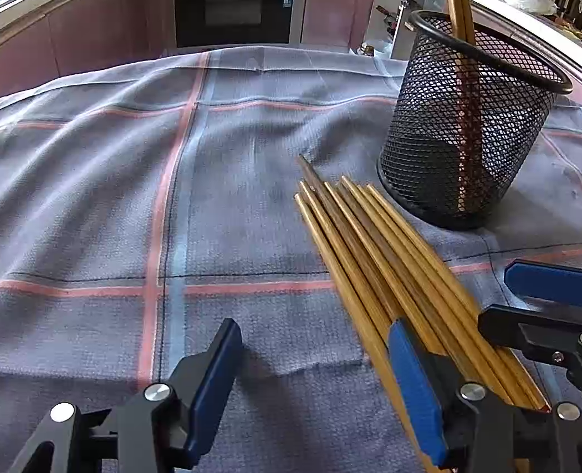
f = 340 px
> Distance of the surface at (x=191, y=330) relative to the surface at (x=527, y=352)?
13.1 cm.
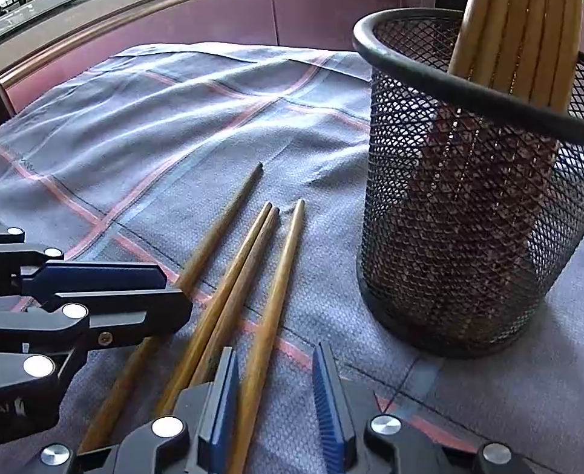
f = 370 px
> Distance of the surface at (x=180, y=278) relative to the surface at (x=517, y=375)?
14.2 cm.
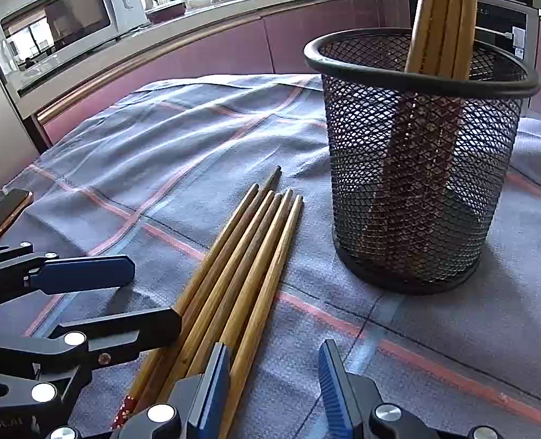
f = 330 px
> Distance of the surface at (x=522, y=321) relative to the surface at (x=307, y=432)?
10.8 cm.
